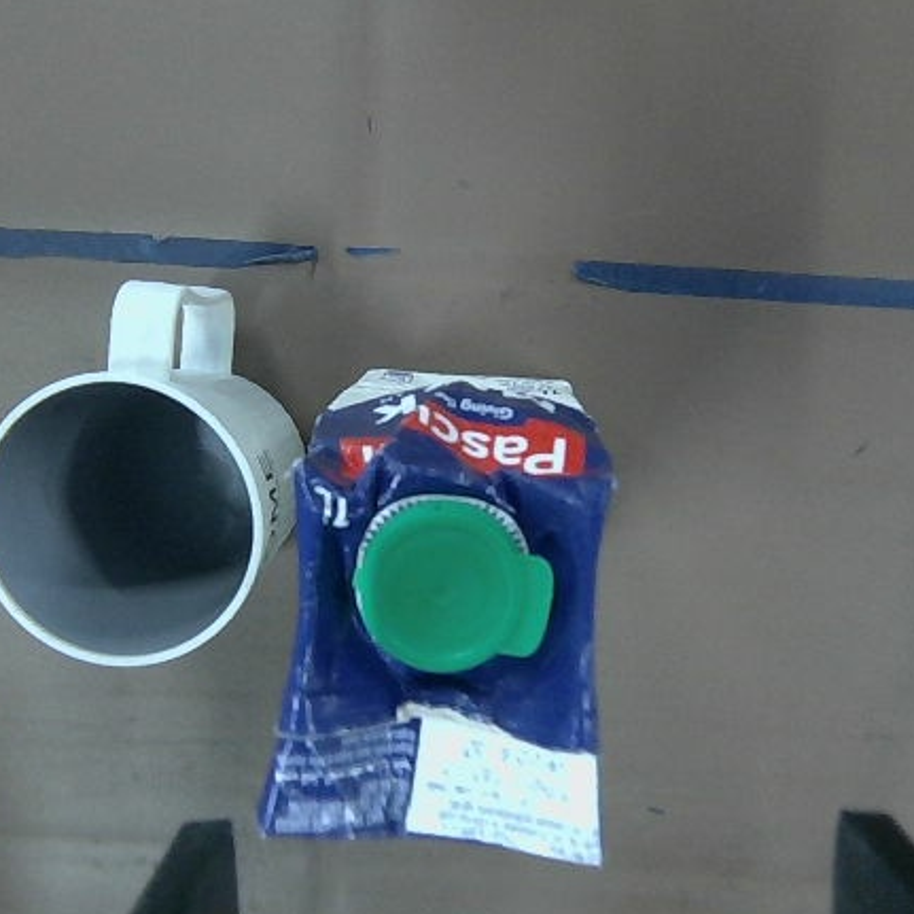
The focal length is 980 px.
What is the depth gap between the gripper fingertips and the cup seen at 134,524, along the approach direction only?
Around 0.198 m to go.
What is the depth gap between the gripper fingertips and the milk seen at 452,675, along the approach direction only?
Around 0.026 m to go.
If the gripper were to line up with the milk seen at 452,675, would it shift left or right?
Left.
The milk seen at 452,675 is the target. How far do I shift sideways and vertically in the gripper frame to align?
Go 0.013 m to the left and 0.021 m up.
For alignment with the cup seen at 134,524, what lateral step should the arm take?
My estimate is 0.129 m to the left.
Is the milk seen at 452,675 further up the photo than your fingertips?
Yes.
